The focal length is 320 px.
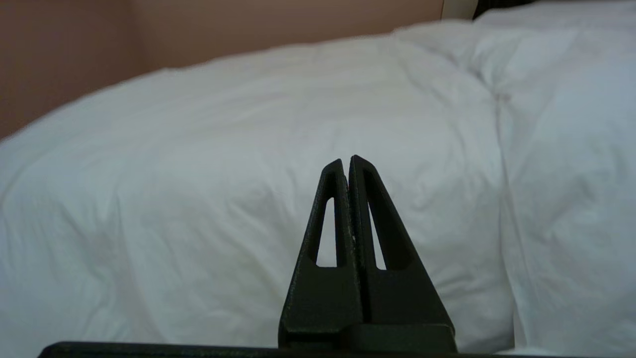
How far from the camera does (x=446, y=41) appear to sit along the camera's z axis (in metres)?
1.148

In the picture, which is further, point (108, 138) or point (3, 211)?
point (108, 138)

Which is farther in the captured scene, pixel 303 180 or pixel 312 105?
pixel 312 105

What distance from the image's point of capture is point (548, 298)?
0.466 m

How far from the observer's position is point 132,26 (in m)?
2.463

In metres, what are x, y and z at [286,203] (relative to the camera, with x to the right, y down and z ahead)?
(-0.053, 0.031, 0.517)

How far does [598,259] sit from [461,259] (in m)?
0.168

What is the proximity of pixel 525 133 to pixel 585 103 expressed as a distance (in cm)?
8.9

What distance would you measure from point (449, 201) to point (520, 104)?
0.654 ft

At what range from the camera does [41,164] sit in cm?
59.5

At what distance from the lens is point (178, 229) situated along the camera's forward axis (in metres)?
0.524

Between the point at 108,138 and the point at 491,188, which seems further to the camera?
the point at 108,138

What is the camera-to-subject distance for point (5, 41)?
1494mm

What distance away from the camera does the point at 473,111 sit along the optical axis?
604 millimetres

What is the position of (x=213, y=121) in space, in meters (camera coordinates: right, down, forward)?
(-0.236, -0.140, 0.717)

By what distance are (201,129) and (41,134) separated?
1.258ft

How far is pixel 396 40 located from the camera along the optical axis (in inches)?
62.07
